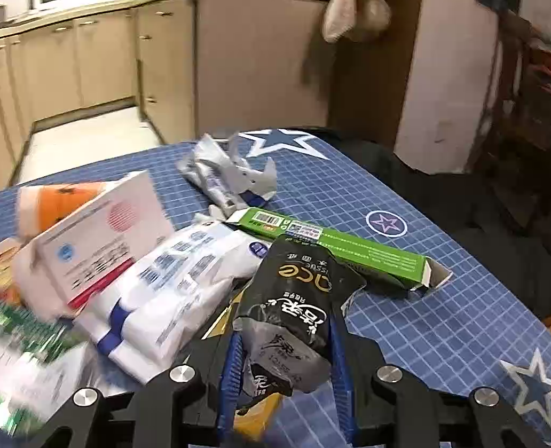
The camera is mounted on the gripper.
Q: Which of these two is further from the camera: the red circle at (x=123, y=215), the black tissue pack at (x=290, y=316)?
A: red circle
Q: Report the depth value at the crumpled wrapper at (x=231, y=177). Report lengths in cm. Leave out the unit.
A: 29.6
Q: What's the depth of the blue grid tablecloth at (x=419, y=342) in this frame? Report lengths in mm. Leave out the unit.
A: 200
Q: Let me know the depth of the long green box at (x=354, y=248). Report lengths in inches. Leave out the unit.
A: 9.0
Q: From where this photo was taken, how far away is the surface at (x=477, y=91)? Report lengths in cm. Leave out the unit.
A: 115.9
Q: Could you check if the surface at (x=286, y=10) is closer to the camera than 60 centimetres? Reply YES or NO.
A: NO
